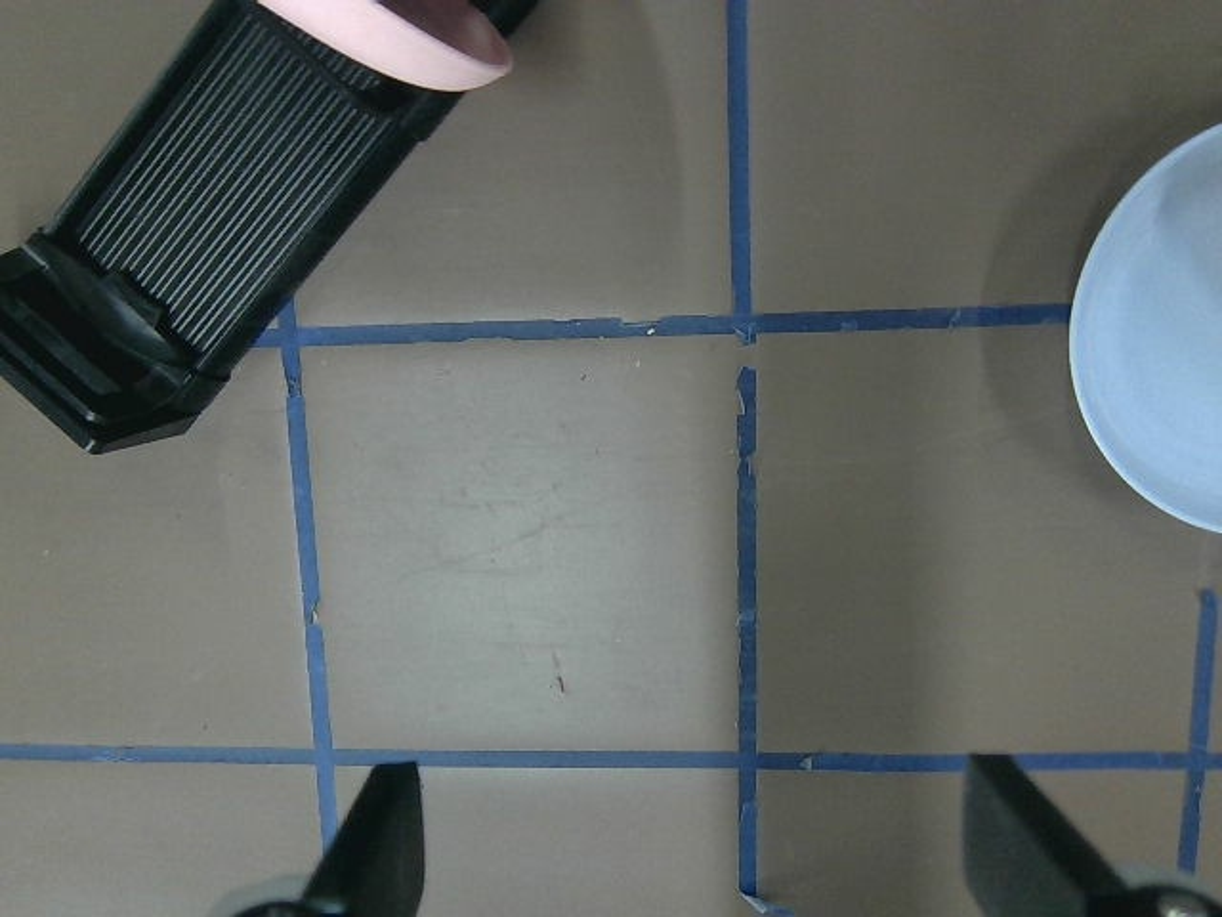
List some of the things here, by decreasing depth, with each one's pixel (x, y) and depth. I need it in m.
- white plate: [1146, 329], 0.436 m
- black mandoline slicer: [260, 144], 0.436 m
- white plate: [432, 44], 0.303 m

